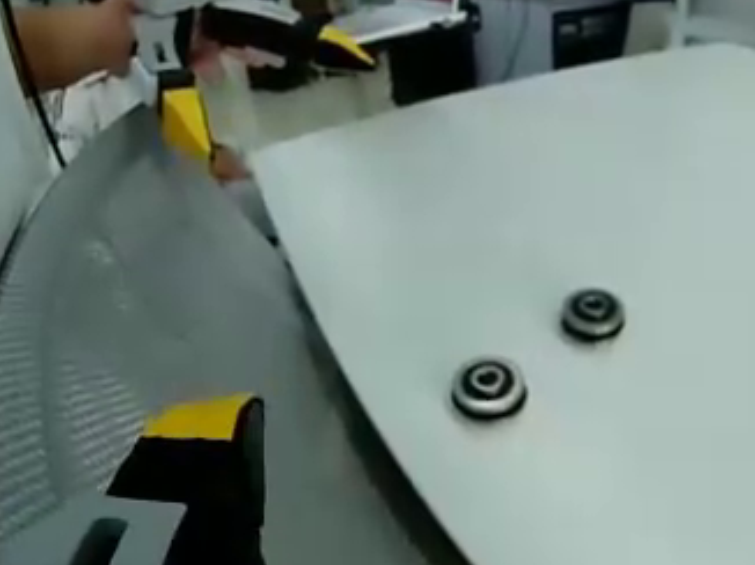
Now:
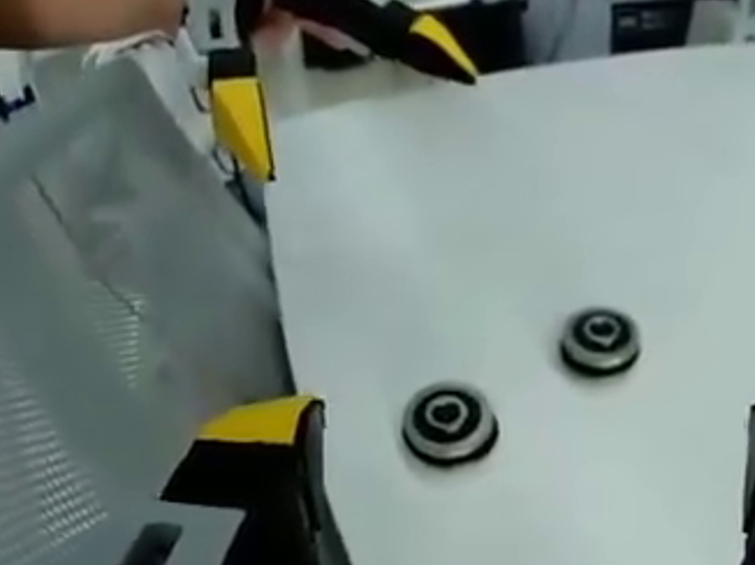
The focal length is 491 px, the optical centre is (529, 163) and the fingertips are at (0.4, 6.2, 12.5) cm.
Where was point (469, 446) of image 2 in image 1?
[506, 403]
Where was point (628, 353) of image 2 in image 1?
[616, 321]
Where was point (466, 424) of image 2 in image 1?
[503, 387]
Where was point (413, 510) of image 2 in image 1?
[470, 460]
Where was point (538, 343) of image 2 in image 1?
[541, 319]
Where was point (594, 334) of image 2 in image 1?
[588, 309]
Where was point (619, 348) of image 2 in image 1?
[608, 318]
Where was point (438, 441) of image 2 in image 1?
[482, 400]
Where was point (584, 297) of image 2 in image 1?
[575, 281]
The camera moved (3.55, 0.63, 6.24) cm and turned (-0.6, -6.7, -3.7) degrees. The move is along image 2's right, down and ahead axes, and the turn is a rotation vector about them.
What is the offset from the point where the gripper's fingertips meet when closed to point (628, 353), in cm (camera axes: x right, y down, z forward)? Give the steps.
In image 1: (616, 321)
Lens distortion: small
Corrected for the turn = (616, 321) rotated by (0.6, 6.7, 3.7) degrees = (666, 327)
Parallax in x = 666 - 628 = 38 px
Pixels from centre = 666 - 529 = 137 px
Depth = (focal length * move right - pixels from centre * move ahead) / parallax = (491 * 3.55 - 137 * 6.24) / 38 = (1743.05 - 854.88) / 38 = 888.17 / 38 = 23.4 cm
Right of the camera ≈ 5.0 cm
Down from the camera ≈ 9.6 cm
Offset = (right, down, depth) - fingertips = (5.0, 9.6, 23.4) - (0.4, 6.2, 12.5) = (4.6, 3.4, 10.9) cm
Would the fingertips close on that exact spot? no
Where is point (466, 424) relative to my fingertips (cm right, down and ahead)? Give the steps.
In image 1: (503, 387)
Lens distortion: large, but it mostly cancels out here
Corrected for the turn = (503, 387) rotated by (0.6, 6.7, 3.7) degrees = (546, 380)
Parallax in x = 546 - 466 = 80 px
Pixels from centre = 546 - 529 = 17 px
Depth = (focal length * move right - pixels from centre * move ahead) / parallax = (491 * 3.55 - 17 * 6.24) / 80 = (1743.05 - 106.08) / 80 = 1636.97 / 80 = 20.5 cm
Right of the camera ≈ -2.9 cm
Down from the camera ≈ 12.2 cm
Offset = (right, down, depth) - fingertips = (-2.9, 12.2, 20.5) - (0.4, 6.2, 12.5) = (-3.3, 6.0, 8.0) cm
Would the fingertips close on that exact spot? no
